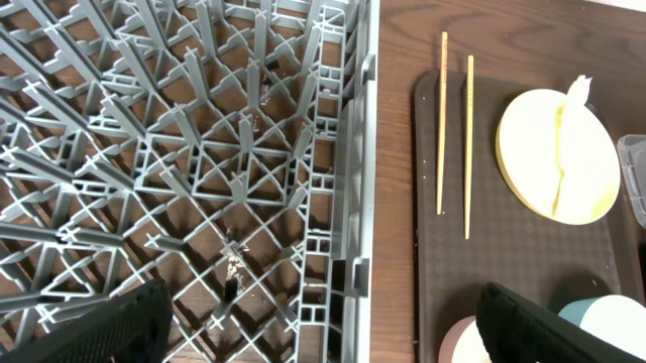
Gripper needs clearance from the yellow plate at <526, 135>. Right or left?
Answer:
Left.
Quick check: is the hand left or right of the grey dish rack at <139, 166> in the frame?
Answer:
Right.
